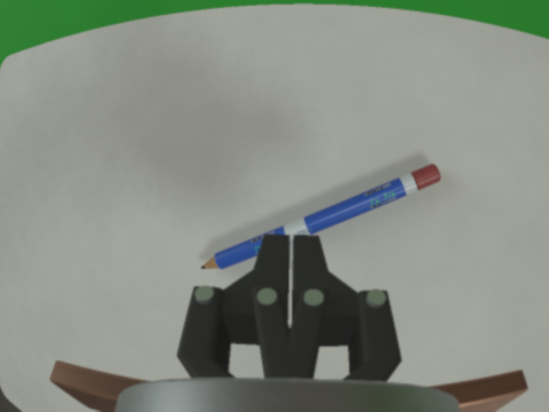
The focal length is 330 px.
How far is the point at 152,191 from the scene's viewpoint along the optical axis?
0.189 m

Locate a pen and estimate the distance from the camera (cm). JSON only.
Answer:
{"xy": [332, 214], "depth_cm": 15.3}

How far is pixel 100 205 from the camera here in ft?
0.659

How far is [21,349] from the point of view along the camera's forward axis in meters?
0.238

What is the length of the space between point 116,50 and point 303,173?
15.9cm

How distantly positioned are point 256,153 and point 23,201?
21.0 cm

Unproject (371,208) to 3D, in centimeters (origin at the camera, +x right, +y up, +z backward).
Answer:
(4.5, -0.1, -15.0)

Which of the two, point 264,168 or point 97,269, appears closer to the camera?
point 264,168

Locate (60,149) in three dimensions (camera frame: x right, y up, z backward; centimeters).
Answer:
(-16.1, 4.2, -21.3)

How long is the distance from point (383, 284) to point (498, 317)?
6.7 centimetres

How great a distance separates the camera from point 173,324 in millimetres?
187

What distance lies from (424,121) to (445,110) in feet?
0.042

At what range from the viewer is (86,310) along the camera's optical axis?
0.681 feet

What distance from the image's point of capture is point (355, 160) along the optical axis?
0.159 m

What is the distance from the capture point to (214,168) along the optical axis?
0.586 ft

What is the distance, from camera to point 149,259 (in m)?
0.191
